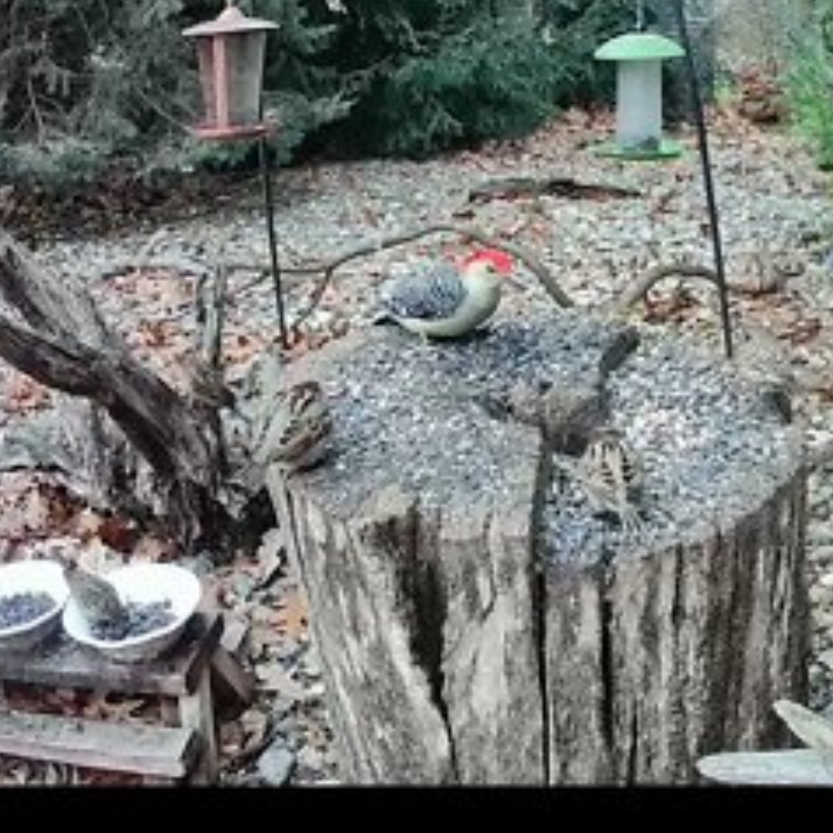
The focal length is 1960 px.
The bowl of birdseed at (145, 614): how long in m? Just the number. 0.13
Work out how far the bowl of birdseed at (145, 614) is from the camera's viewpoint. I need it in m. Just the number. 1.90
